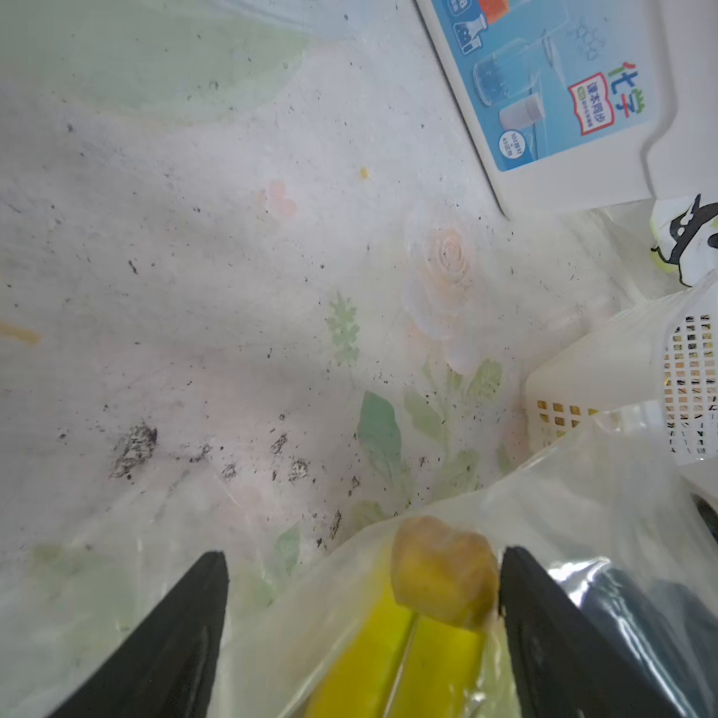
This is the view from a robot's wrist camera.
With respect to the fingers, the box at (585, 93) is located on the right.
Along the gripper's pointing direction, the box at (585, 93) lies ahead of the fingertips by 208 mm.
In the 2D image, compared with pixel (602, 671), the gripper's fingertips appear higher.
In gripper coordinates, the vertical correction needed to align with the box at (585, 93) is 106 mm up.
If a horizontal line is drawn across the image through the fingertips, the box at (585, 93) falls above it.
